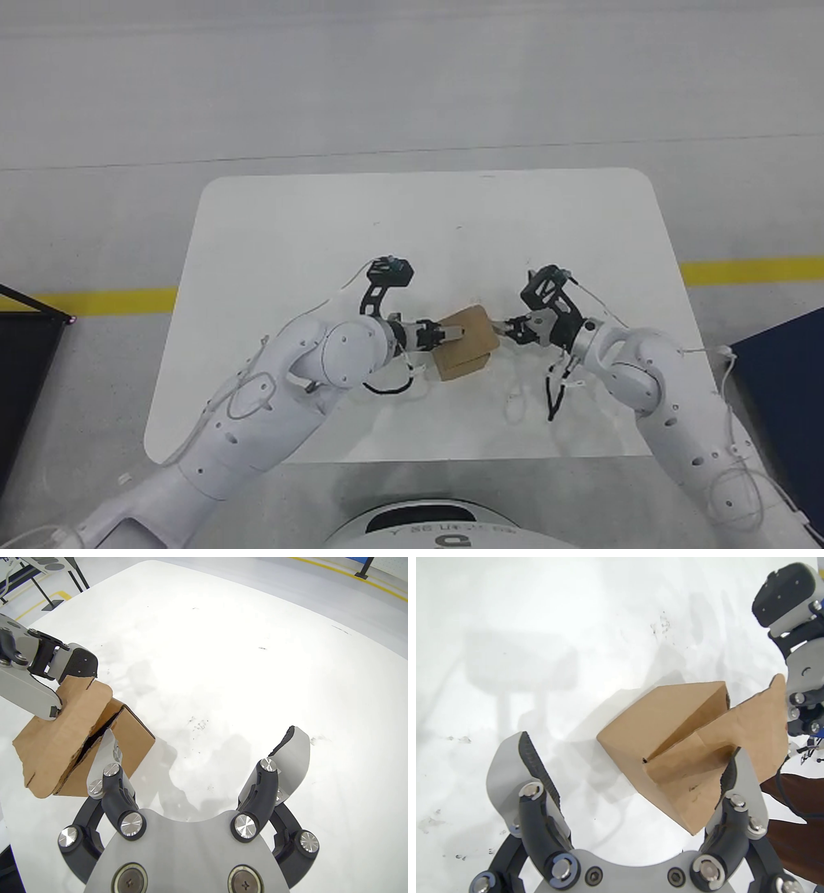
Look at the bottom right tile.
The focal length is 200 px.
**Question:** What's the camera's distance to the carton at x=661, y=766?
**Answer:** From where the picture was taken, the carton at x=661, y=766 is about 0.110 m away.

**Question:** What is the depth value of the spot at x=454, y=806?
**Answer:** From the lens, the spot at x=454, y=806 is about 0.136 m away.

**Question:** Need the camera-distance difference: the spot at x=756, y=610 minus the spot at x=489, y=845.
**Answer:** The difference in camera distance, the spot at x=756, y=610 minus the spot at x=489, y=845, is 0.040 m.

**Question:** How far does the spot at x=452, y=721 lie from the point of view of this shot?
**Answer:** Looking through the camera, the spot at x=452, y=721 is about 0.131 m away.

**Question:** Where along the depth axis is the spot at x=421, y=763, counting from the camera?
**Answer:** In this image, the depth of the spot at x=421, y=763 is roughly 0.125 m.

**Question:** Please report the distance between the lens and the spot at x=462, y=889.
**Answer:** In this image, the depth of the spot at x=462, y=889 is roughly 0.142 m.

